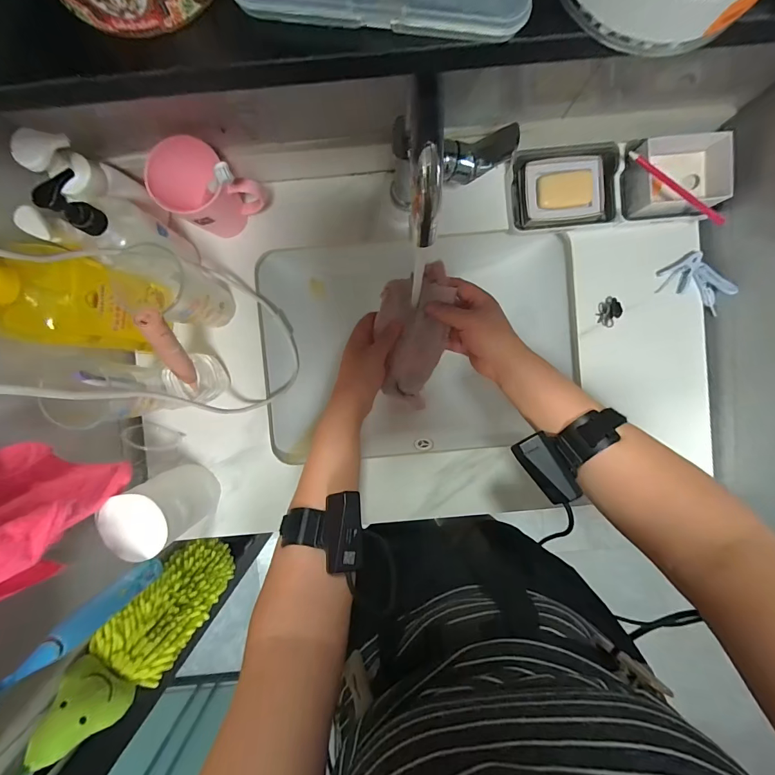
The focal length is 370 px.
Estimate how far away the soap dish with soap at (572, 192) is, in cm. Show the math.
Opposite edges: (510, 186), (614, 186)
Physical span ≈ 13.8 cm
Span in pixels = 614 − 510 = 104 px
Distance = focal length × physical span ÷ span in pixels = 370 × 13.8 ÷ 104 = 49.1 cm
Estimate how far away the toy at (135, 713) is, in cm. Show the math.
Opposite edges: (218, 539), (59, 774)
Physical span ≈ 38.1 cm
Span in pixels = √((218 − 59)² + (774 − 539)²) = 284 px
Distance = focal length × physical span ÷ span in pixels = 370 × 38.1 ÷ 284 = 49.6 cm
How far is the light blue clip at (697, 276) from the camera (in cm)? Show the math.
Opposite edges: (664, 266), (716, 316)
Physical span ≈ 9.7 cm
Span in pixels = √((716 − 664)² + (316 − 266)²) = 72 px
Distance = focal length × physical span ÷ span in pixels = 370 × 9.7 ÷ 72 = 49.8 cm
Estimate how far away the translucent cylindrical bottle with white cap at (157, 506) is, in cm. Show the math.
Opposite edges: (103, 542), (219, 483)
Physical span ≈ 16.5 cm
Span in pixels = √((219 − 103)² + (542 − 483)²) = 130 px
Distance = focal length × physical span ÷ span in pixels = 370 × 16.5 ÷ 130 = 47.0 cm
